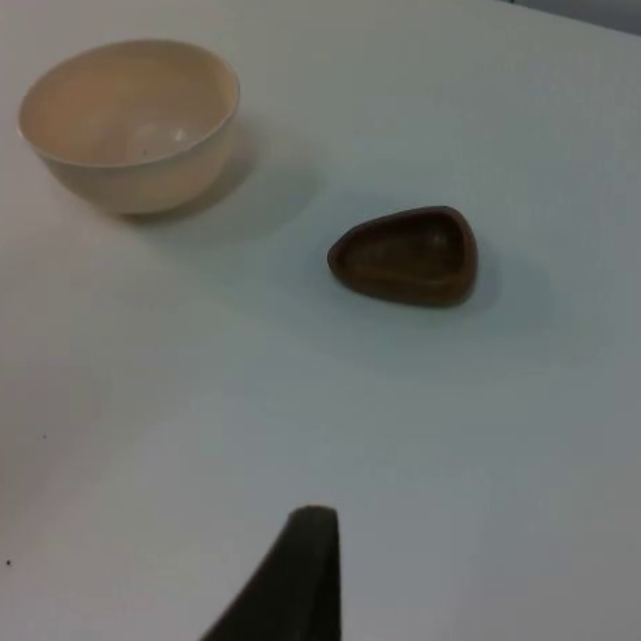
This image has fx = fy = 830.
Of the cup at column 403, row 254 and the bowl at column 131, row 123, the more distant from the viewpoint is the bowl.
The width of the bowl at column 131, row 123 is 0.137 m.
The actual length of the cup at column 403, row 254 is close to 0.095 m.
